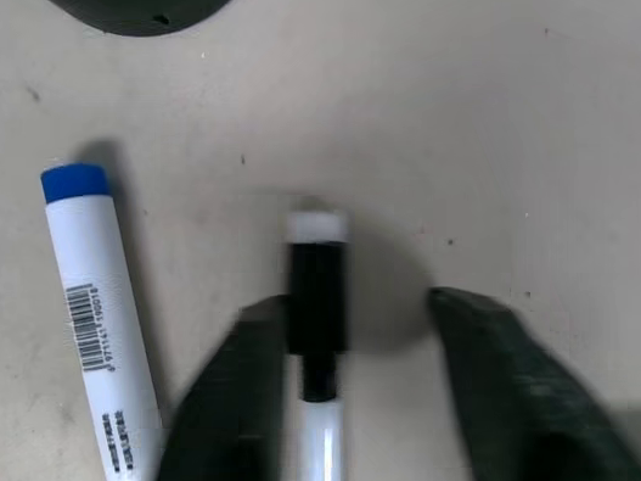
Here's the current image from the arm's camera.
1. Camera-to-spot at pixel (x=606, y=414) range? A rough figure will do.
0.07 metres
2. Camera-to-spot at pixel (x=504, y=4) range? A rough figure will do.
0.11 metres
3. what depth is the spot at pixel (x=249, y=362) at
A rough figure will do.
0.08 metres
4. Is the spot at pixel (x=179, y=130) more distant from the camera than 0.3 metres? Reply YES or NO.
NO
5. Q: distance between the spot at pixel (x=606, y=414) and the spot at pixel (x=504, y=4)? A rough figure will do.
0.09 metres
6. Depth to the spot at pixel (x=319, y=161), please. A rough figure will do.
0.11 metres
